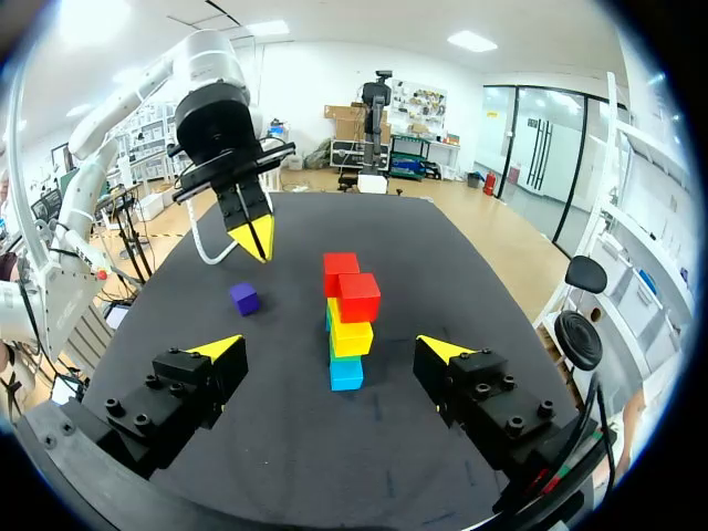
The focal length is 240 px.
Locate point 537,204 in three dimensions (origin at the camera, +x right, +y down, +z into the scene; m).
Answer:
(3.158, -0.861, 2.675)

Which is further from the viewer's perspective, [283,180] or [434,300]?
[283,180]

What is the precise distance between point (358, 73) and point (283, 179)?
7.725 ft

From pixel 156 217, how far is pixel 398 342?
122.65 inches

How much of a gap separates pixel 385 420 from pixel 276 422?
0.359 feet

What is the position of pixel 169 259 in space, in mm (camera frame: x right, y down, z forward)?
(-344, 3, 384)

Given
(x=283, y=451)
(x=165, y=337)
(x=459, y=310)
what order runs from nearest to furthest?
1. (x=283, y=451)
2. (x=165, y=337)
3. (x=459, y=310)

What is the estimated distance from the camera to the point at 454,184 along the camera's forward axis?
152.12 inches

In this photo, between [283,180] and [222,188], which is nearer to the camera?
[222,188]

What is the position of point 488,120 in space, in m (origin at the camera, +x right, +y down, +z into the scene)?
(2.965, -2.751, 3.357)

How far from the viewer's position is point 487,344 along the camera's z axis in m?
0.265

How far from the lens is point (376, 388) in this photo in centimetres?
22.4

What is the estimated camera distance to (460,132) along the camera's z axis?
3.717 meters

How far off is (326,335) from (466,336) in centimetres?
19.4

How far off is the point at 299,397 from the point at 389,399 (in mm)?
96

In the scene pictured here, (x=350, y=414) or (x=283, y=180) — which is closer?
(x=350, y=414)

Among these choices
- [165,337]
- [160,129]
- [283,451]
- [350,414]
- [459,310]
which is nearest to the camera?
[283,451]

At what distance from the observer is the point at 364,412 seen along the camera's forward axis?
0.200 metres

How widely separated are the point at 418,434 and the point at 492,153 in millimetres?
4943

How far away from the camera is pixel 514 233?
235.9 cm

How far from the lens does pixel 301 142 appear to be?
12.266 ft

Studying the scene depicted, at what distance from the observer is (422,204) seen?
68.2 centimetres

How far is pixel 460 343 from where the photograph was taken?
0.271 meters
